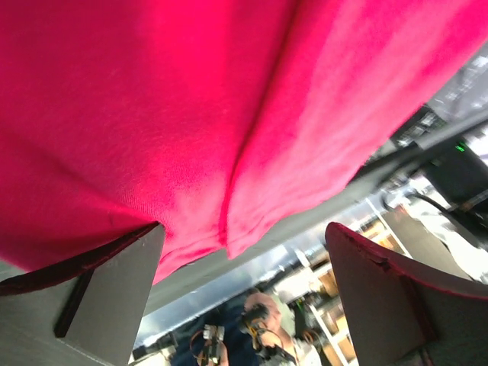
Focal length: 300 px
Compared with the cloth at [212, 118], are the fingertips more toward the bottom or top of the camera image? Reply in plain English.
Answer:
The fingertips are nearer the bottom of the camera image than the cloth at [212, 118].
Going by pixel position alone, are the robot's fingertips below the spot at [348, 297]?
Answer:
No.
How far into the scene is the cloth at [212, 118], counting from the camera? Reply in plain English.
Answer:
10.1 cm or so.
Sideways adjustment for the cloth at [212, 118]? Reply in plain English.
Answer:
It's 0.9 cm to the left.
